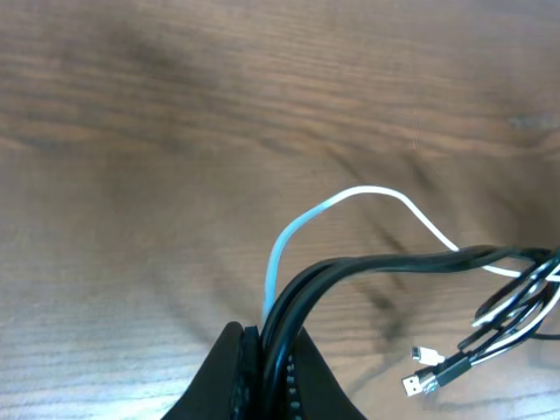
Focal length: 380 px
What distance separates point column 372, row 210 from the camera?
(A) 0.35 m
(B) 0.16 m
(A)
From the camera, how far is point column 352, row 225?
(A) 0.19 m
(B) 0.34 m
(B)
Give me the depth of point column 35, row 344.
(A) 0.23 m
(B) 0.34 m
(A)
Does point column 160, row 293 sit beyond the 0.63 m mark from the camera?
(A) Yes
(B) No
(B)
